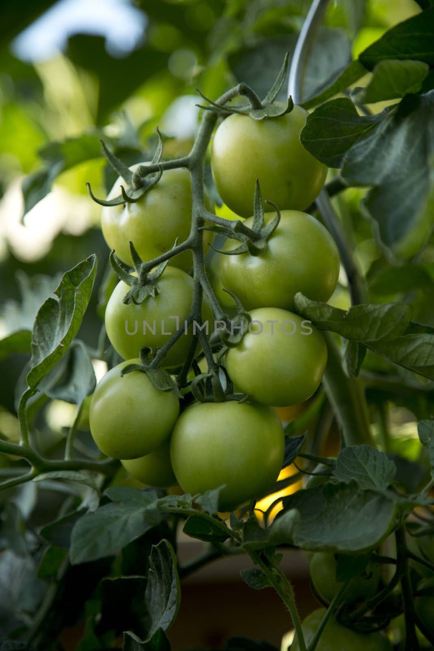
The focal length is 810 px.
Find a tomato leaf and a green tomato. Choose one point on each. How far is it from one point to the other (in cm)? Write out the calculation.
Tomato leaf: pixel (59, 319), depth ≈ 42.9 cm
Green tomato: pixel (284, 265), depth ≈ 38.4 cm
Difference in the image plane ≈ 11.7 cm
Depth difference = 42.9 - 38.4 = 4.5 cm
Total distance = √(difference in the image plane² + depth difference²) = √(11.7² + 4.5²) = 12.5 cm
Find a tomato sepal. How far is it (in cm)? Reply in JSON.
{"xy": [254, 100], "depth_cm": 40.9}
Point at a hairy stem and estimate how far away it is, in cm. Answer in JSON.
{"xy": [346, 398], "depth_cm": 52.6}
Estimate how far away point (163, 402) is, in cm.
39.1
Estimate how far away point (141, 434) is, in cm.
38.7
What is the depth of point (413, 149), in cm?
39.5
